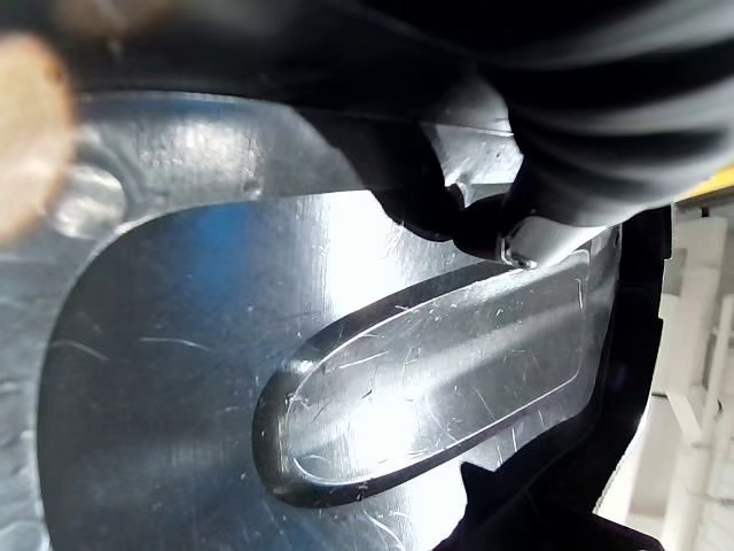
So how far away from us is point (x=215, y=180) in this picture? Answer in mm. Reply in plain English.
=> Around 63 mm.
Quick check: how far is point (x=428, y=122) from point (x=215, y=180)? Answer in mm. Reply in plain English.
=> I'd say 50 mm.
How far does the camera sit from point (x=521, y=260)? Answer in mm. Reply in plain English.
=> Depth: 69 mm.
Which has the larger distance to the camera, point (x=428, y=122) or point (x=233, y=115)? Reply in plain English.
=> It's point (x=428, y=122).
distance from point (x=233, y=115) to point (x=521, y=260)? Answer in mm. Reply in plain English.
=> I'd say 60 mm.
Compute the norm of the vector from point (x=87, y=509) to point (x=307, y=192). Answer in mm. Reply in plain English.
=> About 70 mm.
